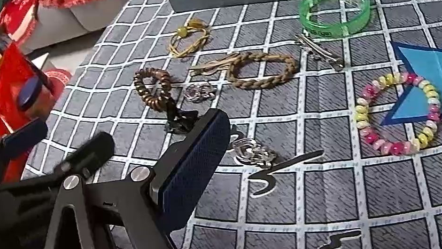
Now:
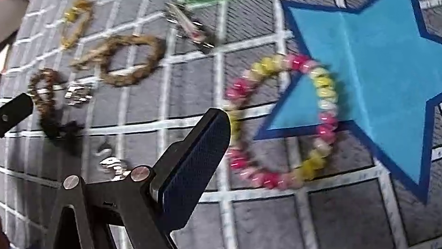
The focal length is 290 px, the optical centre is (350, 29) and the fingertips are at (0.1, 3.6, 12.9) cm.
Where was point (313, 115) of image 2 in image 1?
[423, 109]
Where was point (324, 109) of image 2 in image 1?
[433, 104]
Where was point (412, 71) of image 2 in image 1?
out of view
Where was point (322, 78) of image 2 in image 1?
[429, 86]
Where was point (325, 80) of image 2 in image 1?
[431, 87]
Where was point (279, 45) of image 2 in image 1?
[394, 68]
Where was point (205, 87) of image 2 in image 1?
[338, 92]
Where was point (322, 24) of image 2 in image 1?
[422, 57]
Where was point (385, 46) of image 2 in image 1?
out of view
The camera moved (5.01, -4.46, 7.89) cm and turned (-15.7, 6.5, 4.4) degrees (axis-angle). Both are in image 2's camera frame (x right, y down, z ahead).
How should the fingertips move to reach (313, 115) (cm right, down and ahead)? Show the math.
Same point in image 1: (423, 109)
Lens distortion: small
Without the rotation = (423, 109) rotated by (15.7, -6.5, -4.4) degrees = (389, 23)
Parallax in y = 23 − 115 = -92 px
Pixels from centre = 23 − 29 = -6 px
Depth = (focal length × move down − pixels from centre × move ahead) ÷ parallax = (290 × (-4.46) − (-6) × 7.89) ÷ (-92) = (-1293.4 − (-47.34)) ÷ (-92) = -1246.06 ÷ (-92) = 13.5 cm
Right of the camera = (x − centre x) × depth ÷ focal length = (313 − 350) × 13.5 ÷ 290 = -1.7 cm
Down from the camera = (y − centre y) × depth ÷ focal length = (115 − 29) × 13.5 ÷ 290 = 4.0 cm
From the fingertips = (right, down, depth) − fingertips = (-1.7, 4.0, 13.5) − (0.1, 3.6, 12.9) = (-1.8, 0.4, 0.6) cm
Between the fingers? yes
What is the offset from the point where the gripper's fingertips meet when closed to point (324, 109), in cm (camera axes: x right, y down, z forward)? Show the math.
Same point in image 1: (433, 104)
Lens distortion: small
Without the rotation = (433, 104) rotated by (15.7, -6.5, -4.4) degrees = (399, 17)
Parallax in y = 17 − 109 = -92 px
Pixels from centre = 17 − 29 = -12 px
Depth = (focal length × move down − pixels from centre × move ahead) ÷ parallax = (290 × (-4.46) − (-12) × 7.89) ÷ (-92) = (-1293.4 − (-94.68)) ÷ (-92) = -1198.72 ÷ (-92) = 13.0 cm
Right of the camera = (x − centre x) × depth ÷ focal length = (324 − 350) × 13.0 ÷ 290 = -1.2 cm
Down from the camera = (y − centre y) × depth ÷ focal length = (109 − 29) × 13.0 ÷ 290 = 3.6 cm
From the fingertips = (right, down, depth) − fingertips = (-1.2, 3.6, 13.0) − (0.1, 3.6, 12.9) = (-1.3, 0.0, 0.1) cm
Between the fingers? yes
